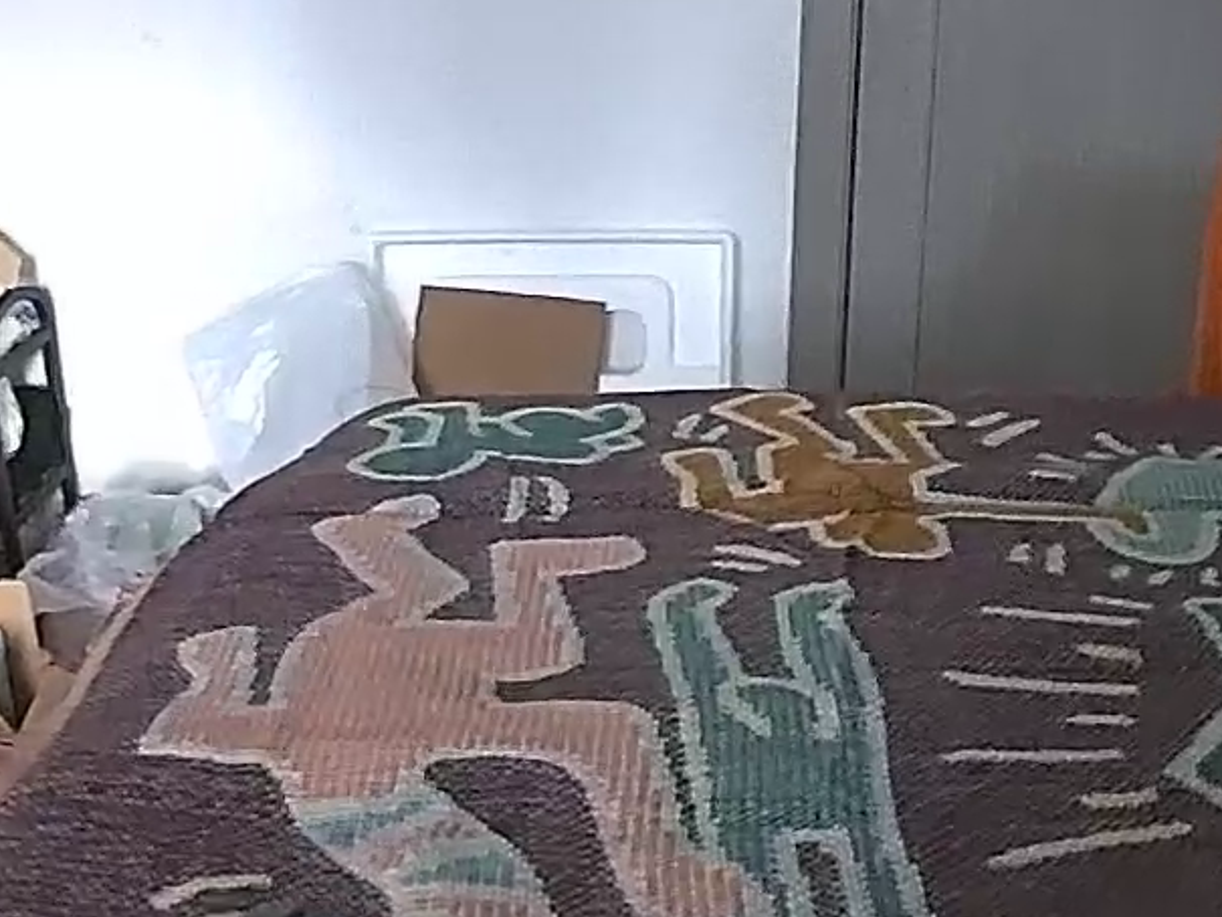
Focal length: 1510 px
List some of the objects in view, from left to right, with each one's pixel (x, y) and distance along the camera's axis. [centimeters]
1. white plastic bag: [114, 542], 168.5 cm
2. white plastic bag: [273, 374], 170.3 cm
3. brown cardboard box: [467, 342], 184.3 cm

